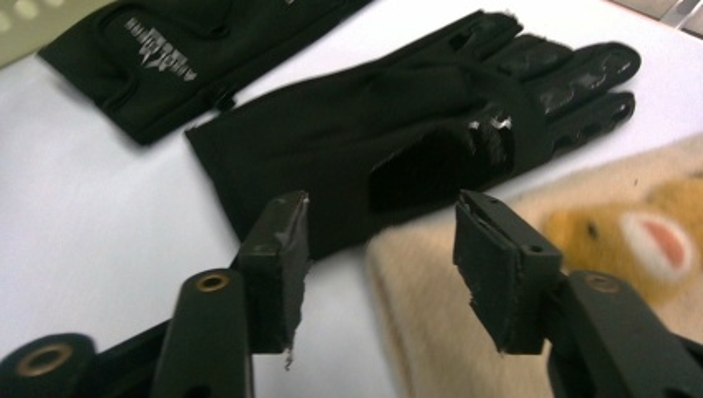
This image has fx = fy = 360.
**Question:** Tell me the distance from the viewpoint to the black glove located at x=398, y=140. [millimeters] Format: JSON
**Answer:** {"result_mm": 143}

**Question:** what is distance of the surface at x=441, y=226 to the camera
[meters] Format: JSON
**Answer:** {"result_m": 0.133}

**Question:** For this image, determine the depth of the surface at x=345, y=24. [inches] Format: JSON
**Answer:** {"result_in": 8.5}

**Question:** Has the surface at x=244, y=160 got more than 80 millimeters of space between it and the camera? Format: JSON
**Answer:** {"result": true}

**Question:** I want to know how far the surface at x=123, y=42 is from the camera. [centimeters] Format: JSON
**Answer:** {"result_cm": 18.5}

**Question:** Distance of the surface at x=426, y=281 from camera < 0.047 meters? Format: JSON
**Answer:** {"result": false}

